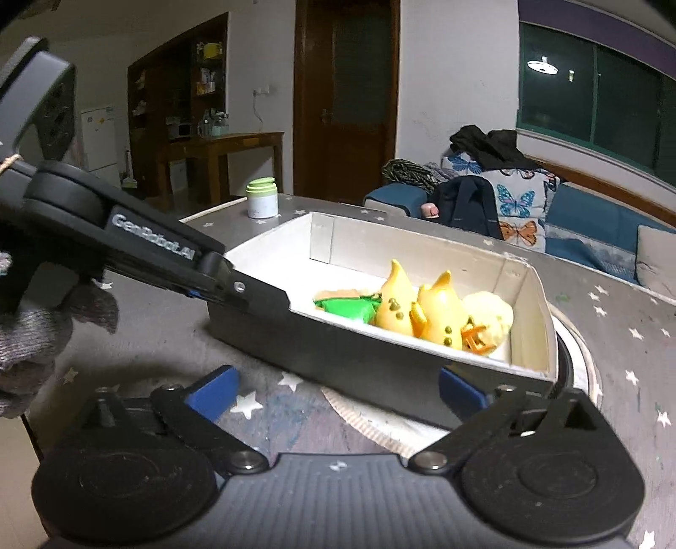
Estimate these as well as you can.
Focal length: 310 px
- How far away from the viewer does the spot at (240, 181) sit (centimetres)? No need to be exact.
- About 278 cm
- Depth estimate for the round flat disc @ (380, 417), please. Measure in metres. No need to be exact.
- About 0.22 m
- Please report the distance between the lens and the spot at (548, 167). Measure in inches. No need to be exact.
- About 64 in
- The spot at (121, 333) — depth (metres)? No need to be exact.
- About 0.29 m
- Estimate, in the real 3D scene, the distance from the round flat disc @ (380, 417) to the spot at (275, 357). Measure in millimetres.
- About 99 mm
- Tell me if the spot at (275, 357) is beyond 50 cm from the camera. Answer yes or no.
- No
